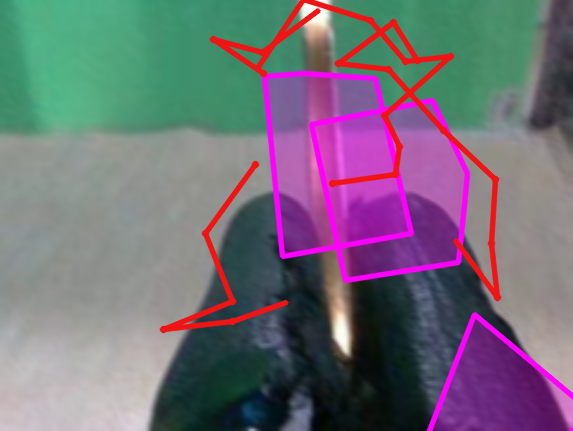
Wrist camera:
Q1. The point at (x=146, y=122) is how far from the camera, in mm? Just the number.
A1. 469

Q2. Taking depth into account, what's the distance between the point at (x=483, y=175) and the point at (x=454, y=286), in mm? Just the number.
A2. 378

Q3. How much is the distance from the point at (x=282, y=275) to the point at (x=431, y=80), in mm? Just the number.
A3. 382

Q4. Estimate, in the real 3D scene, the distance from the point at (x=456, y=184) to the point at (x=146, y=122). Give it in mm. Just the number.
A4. 200

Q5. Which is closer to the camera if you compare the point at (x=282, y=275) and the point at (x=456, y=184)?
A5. point at (x=282, y=275)

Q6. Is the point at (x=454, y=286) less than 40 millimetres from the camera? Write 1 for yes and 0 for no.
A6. 0

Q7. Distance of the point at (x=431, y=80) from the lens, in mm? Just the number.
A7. 437

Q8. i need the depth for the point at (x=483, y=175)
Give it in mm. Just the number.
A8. 437

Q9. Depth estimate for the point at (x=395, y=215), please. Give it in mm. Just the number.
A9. 87

